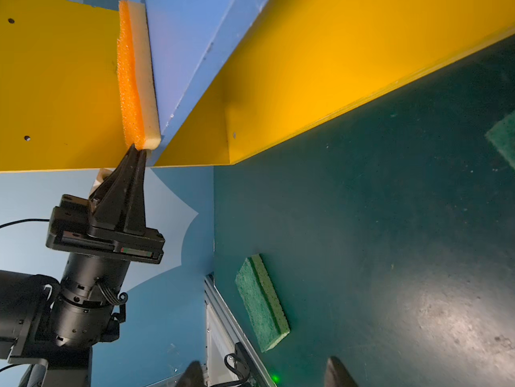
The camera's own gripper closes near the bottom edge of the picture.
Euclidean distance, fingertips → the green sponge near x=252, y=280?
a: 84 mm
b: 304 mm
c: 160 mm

b: 304 mm

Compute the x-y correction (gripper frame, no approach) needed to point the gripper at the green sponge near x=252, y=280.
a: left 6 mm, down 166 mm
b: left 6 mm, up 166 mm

a: left 6 mm, down 166 mm

